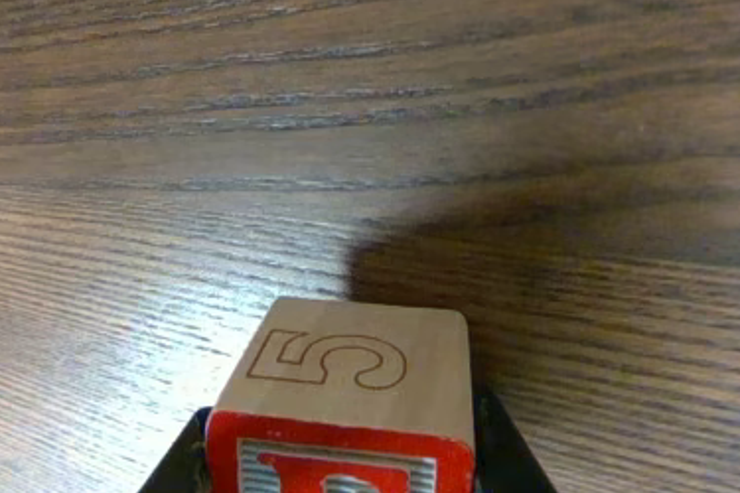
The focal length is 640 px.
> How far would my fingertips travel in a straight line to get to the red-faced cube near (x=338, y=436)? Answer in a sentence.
The red-faced cube near (x=338, y=436) is located 1.0 inches from the end effector's fingertips.
